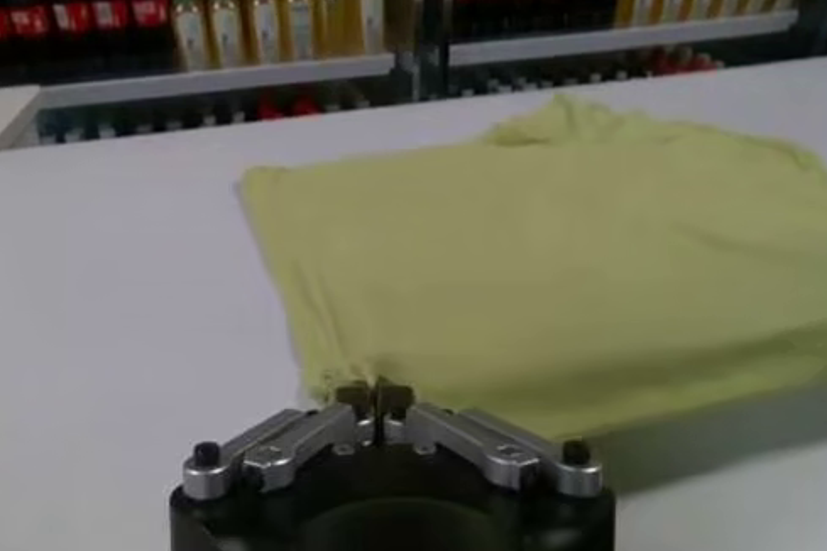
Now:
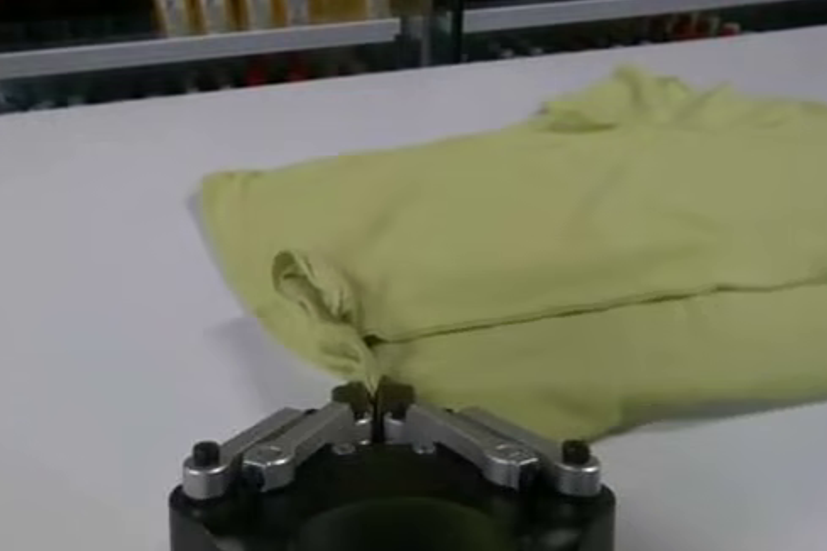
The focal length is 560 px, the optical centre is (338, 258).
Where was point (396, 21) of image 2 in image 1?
[391, 56]
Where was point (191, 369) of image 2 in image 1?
[222, 324]
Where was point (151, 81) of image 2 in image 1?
[172, 110]
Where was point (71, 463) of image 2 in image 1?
[146, 379]
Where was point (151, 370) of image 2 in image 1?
[194, 325]
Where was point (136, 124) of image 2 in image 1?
[170, 152]
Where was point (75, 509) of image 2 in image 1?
[151, 403]
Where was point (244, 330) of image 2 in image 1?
[258, 300]
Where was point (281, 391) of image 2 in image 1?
[283, 337]
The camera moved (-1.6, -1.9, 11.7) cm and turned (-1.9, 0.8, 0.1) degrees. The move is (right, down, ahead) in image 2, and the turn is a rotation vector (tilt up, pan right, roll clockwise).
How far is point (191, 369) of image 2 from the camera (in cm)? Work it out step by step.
Match in image 1: (222, 324)
Lens distortion: small
Corrected for the turn = (222, 324) rotated by (1.9, -0.8, -0.1) degrees = (214, 306)
Shift in y = 306 - 369 = -63 px
Pixels from centre = 306 - 258 = 48 px
Depth = (focal length * move down - pixels from centre * move ahead) / shift = (560 * (-1.9) - 48 * 11.7) / (-63) = (-1064 - 561.6) / (-63) = -1625.6 / (-63) = 25.8 cm
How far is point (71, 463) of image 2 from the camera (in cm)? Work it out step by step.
Match in image 1: (146, 379)
Lens distortion: small
Corrected for the turn = (146, 379) rotated by (1.9, -0.8, -0.1) degrees = (139, 361)
Shift in y = 361 - 463 = -102 px
Pixels from centre = 361 - 258 = 103 px
Depth = (focal length * move down - pixels from centre * move ahead) / shift = (560 * (-1.9) - 103 * 11.7) / (-102) = (-1064 - 1205.1) / (-102) = -2269.1 / (-102) = 22.2 cm
